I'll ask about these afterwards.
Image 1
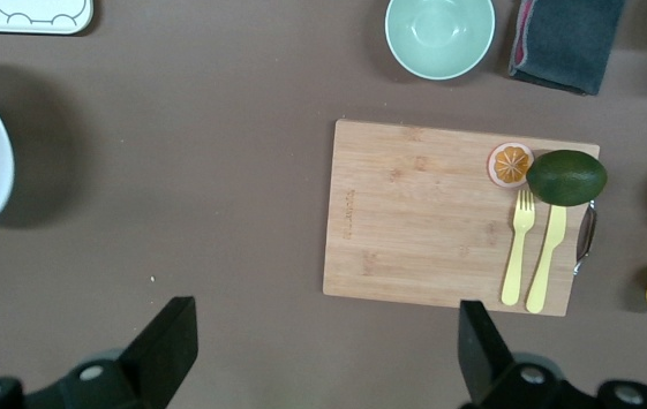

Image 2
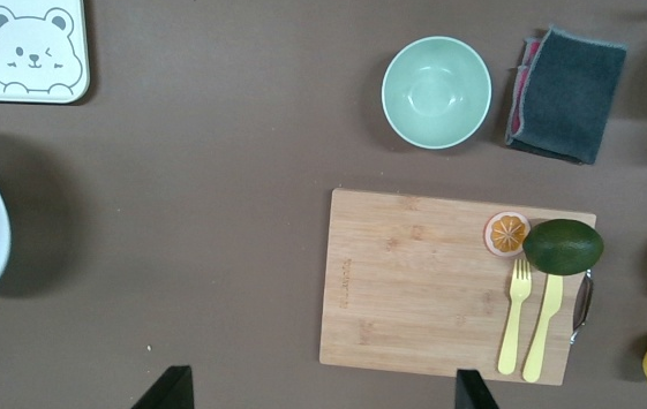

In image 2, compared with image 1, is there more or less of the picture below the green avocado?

Less

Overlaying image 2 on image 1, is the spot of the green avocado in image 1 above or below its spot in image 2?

Above

